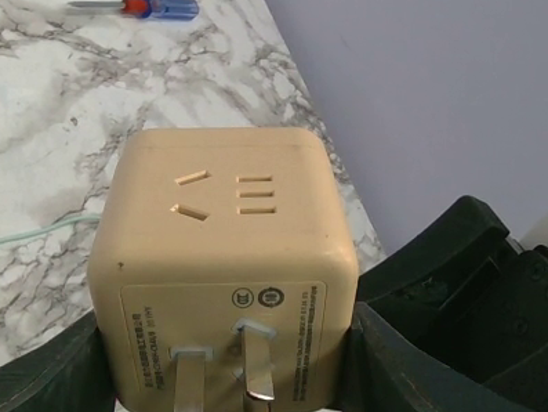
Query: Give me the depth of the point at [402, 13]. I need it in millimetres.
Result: Approximately 775 millimetres.
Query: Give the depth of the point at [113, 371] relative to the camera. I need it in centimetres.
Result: About 12 centimetres from the camera.
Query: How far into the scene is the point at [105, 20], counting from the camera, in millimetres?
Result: Looks like 521 millimetres.
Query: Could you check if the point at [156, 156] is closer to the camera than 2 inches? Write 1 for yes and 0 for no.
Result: 0
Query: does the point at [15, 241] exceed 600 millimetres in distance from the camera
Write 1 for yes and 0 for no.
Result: 0
